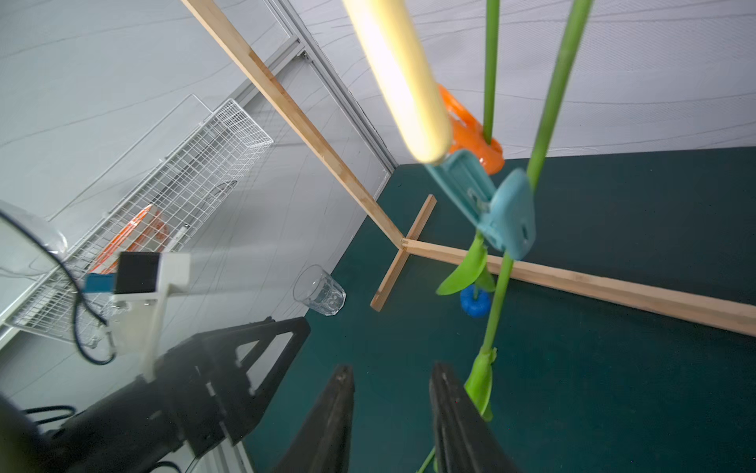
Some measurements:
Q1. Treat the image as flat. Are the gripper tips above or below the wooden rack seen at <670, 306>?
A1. The gripper tips appear below the wooden rack seen at <670, 306> in the image.

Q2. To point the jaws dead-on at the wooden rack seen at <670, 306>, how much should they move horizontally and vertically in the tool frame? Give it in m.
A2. Move 0.303 m to the right and 0.108 m down.

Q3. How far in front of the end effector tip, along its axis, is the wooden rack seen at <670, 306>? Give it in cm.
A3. Roughly 16.0 cm ahead of the tips.

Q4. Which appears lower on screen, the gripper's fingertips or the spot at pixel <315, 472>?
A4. In the 2D image, the spot at pixel <315, 472> appears lower than the gripper's fingertips.

